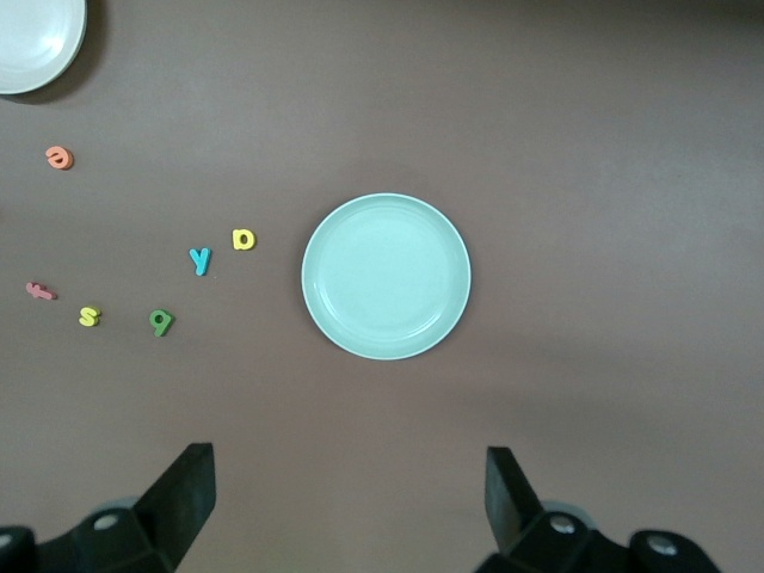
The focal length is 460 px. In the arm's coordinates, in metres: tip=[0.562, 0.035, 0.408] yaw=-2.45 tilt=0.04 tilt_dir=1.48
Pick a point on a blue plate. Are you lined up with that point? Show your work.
Blue plate: at (386, 263)
Spot straight below the gripper: (381, 289)
Gap right in the image: about 0.005 m
Gap up in the image: about 0.033 m
Image right, in the arm's axes = (cos(yaw), sin(yaw)) = (cos(-2.45), sin(-2.45)) = (-0.770, -0.638)
Image up, in the arm's axes = (-sin(yaw), cos(yaw)) = (0.638, -0.770)
Move = gap right * image right + gap up * image up = 0.005 * (-0.770, -0.638) + 0.033 * (0.638, -0.770) = (0.017, -0.029) m
Target = tip + move = (0.562, 0.035) + (0.017, -0.029) = (0.579, 0.006) m
Length of the move = sqrt(0.017^2 + (-0.029)^2) = 0.034 m
Lined up (within 0.02 m)? 0.034 >= 0.02, so no
